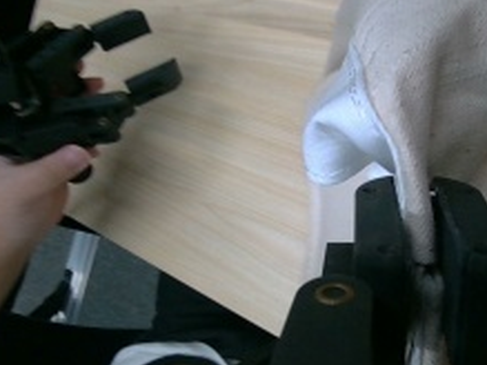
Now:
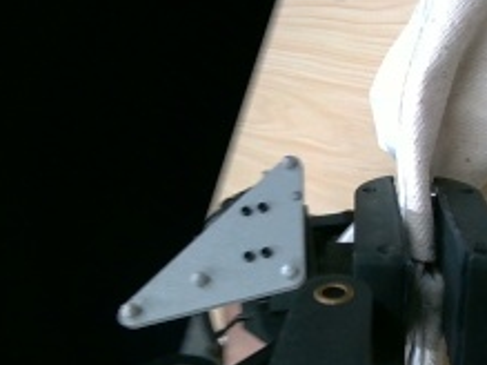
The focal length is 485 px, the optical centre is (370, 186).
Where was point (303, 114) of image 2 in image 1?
out of view
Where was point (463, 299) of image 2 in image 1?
on the gripper
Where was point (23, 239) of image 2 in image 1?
out of view
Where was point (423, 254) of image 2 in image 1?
moved
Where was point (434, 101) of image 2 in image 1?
moved
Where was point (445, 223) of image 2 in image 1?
on the gripper
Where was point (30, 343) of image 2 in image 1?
out of view
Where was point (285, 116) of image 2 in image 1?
out of view
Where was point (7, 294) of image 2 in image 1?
out of view
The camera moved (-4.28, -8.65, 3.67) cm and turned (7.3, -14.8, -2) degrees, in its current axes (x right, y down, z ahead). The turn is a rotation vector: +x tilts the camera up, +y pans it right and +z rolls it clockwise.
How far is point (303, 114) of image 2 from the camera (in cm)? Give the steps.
Match in image 1: out of view, so can't triangulate
Estimated depth ≈ 49.5 cm
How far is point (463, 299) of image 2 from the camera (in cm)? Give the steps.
Match in image 1: it moves with the camera, so can't triangulate
Estimated depth ≈ 7.8 cm
